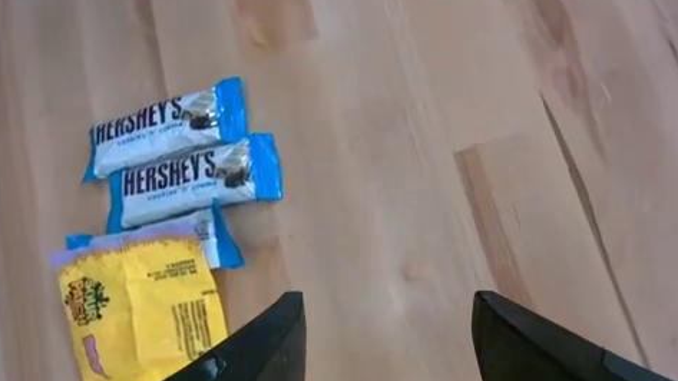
Q: To set a cup down right next to the yellow candy packet at pixel 138,285, which side of the image should it go on, right or left?
A: Left.
Q: Which way should the blue-white candy packet at pixel 198,119 slide to get closer to the centre of the photo, right or left?
A: Right.
